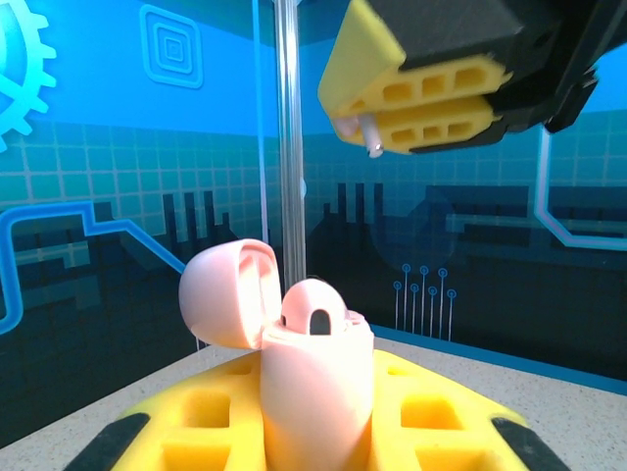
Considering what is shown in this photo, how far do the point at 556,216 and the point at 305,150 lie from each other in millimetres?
509

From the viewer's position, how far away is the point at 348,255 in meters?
0.846

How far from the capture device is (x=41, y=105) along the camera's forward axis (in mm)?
486

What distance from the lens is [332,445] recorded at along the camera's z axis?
5.8cm

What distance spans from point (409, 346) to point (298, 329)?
27.19 inches

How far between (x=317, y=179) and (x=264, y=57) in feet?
0.917

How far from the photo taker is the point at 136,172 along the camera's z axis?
595mm

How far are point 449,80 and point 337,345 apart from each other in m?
0.102

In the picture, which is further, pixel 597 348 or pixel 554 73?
pixel 597 348

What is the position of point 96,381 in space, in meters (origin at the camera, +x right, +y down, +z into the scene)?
(-0.323, 0.217, 0.562)

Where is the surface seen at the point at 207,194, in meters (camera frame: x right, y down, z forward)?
(-0.198, -0.075, 0.712)

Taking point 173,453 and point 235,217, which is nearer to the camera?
point 173,453

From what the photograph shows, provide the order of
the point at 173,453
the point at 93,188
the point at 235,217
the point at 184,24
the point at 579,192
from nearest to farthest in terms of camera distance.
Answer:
the point at 173,453 → the point at 93,188 → the point at 579,192 → the point at 184,24 → the point at 235,217

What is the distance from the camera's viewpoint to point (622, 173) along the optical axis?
0.553m

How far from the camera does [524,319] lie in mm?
659

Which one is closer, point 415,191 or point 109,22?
point 109,22

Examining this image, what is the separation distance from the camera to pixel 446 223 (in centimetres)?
71.2

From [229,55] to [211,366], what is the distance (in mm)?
575

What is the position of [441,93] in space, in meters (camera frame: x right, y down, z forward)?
(0.044, -0.049, 0.131)

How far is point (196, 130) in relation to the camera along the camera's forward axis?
0.682 meters

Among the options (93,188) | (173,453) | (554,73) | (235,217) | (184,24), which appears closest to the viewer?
(173,453)

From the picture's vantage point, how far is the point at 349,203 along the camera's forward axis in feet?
2.698

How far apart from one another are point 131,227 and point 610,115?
2.420 feet
